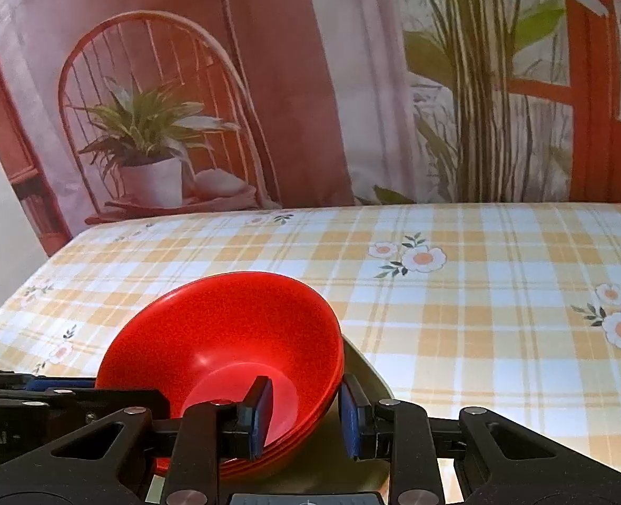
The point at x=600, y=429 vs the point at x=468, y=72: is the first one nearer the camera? yes
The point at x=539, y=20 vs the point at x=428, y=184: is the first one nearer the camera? yes
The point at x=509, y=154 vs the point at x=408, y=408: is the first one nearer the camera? no
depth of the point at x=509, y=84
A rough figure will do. ~38 centimeters
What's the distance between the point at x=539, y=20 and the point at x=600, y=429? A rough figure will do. ~40 centimeters
